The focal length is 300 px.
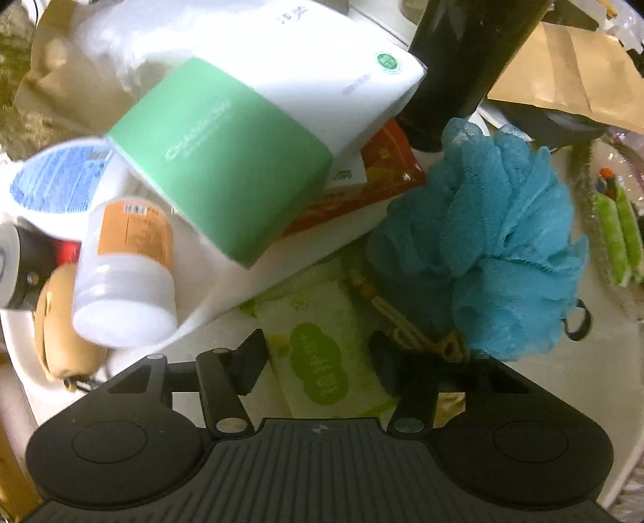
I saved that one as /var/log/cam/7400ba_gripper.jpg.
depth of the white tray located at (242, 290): 14.5 cm.
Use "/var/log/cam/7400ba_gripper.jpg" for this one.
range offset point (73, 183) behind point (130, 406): 7.2 cm.
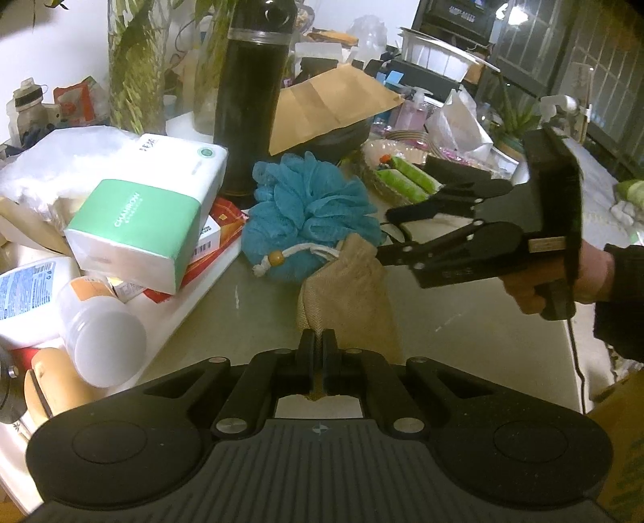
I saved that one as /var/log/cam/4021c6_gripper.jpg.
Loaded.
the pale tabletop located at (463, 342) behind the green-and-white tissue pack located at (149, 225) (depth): 9.9 cm.
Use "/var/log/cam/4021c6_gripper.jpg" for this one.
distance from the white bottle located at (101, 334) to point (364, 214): 21.0 cm.
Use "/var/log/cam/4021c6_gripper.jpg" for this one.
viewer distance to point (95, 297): 14.2 cm.
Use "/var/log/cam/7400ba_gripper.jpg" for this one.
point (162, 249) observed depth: 11.7 cm.
